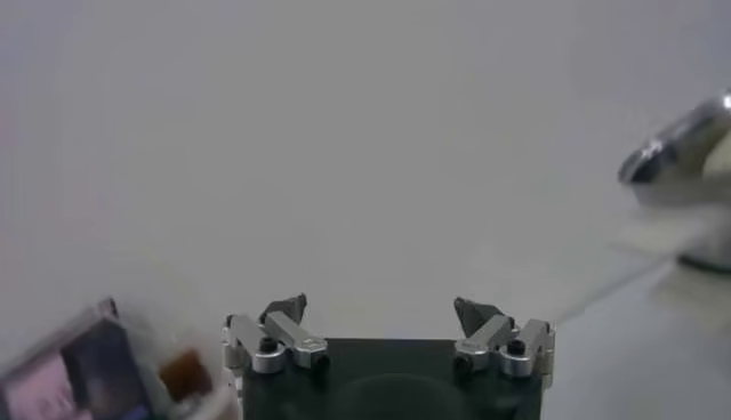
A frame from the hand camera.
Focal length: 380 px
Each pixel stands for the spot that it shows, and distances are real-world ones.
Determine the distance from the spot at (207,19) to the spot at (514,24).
51 centimetres

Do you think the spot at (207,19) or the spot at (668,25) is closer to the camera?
The spot at (668,25)

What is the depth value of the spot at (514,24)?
59 centimetres

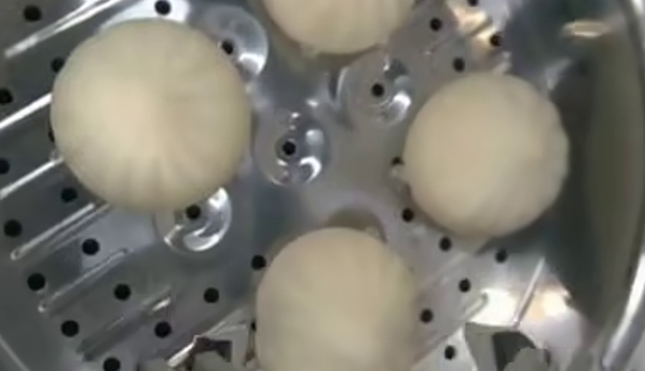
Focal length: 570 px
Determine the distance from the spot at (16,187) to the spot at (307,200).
11 centimetres

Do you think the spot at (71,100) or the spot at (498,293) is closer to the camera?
The spot at (71,100)

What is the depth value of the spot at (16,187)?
22 centimetres

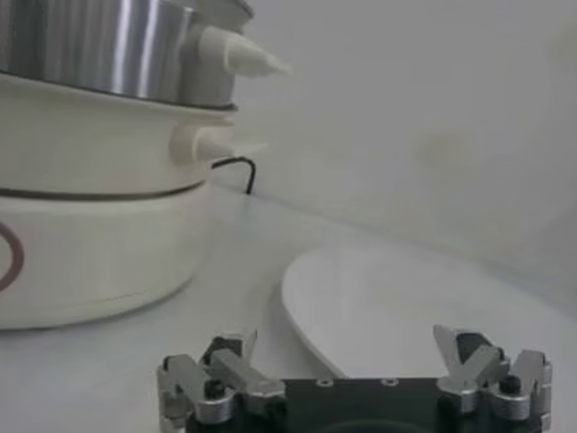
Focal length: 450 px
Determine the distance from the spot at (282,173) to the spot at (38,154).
45 centimetres

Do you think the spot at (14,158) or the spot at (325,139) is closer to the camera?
The spot at (14,158)

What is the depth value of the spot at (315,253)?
43 centimetres

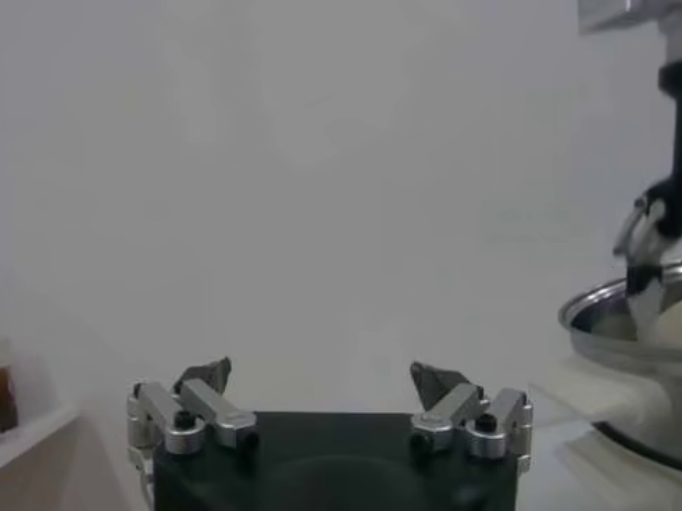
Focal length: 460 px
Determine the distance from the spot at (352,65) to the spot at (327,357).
41 centimetres

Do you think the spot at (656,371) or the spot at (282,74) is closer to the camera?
The spot at (656,371)

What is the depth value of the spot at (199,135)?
64 centimetres

